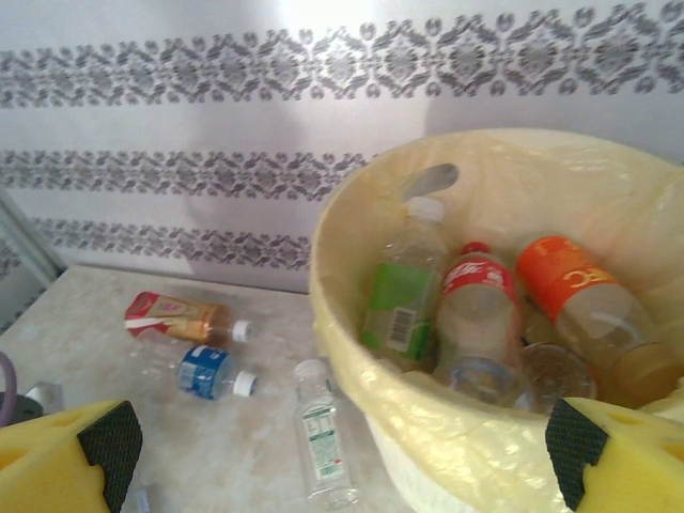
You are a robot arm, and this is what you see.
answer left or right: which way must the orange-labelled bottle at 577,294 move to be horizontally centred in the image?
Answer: left
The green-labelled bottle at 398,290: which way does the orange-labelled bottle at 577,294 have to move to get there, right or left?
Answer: left
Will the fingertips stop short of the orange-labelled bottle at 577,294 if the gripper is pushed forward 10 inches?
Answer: no
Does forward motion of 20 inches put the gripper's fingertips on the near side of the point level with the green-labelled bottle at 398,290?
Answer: no
